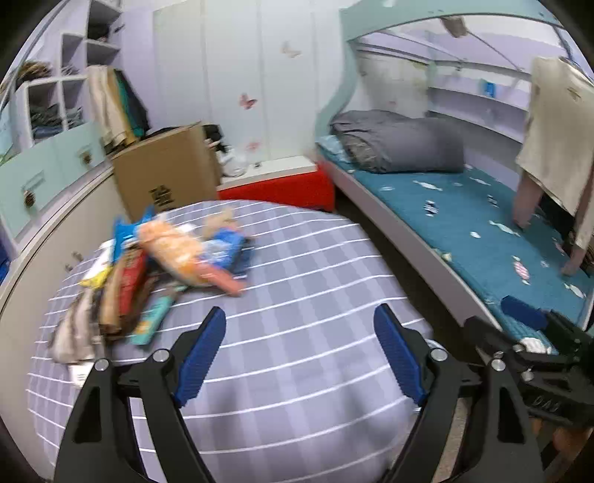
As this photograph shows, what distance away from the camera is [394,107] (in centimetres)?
159.0

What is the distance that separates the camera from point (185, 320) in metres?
0.215

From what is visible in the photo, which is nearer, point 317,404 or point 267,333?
point 317,404

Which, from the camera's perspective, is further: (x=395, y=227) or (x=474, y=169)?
(x=474, y=169)

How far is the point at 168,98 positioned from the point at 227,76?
44.4cm

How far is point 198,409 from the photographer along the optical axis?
142 mm

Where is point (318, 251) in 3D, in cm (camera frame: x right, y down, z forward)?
(2.5, 0.3, 28.7)

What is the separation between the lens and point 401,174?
3.972 feet

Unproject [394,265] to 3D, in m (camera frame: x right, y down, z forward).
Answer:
(0.541, 0.094, 1.222)

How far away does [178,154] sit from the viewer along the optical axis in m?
0.846

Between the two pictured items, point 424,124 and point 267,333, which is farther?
point 424,124

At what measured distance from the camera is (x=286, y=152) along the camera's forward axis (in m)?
1.670

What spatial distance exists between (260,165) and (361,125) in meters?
0.774

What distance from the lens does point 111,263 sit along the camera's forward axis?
22.3cm

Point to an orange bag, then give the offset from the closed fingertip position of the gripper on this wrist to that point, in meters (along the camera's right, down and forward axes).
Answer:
(185,256), offset (-0.122, -0.027, 0.095)

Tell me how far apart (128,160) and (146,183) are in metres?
0.153

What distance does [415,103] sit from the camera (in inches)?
62.55

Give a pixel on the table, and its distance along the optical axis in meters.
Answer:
(297, 297), 0.234 meters

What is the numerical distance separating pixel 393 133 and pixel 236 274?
4.320 ft

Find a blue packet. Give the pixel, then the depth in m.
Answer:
(227, 253), 0.247 m
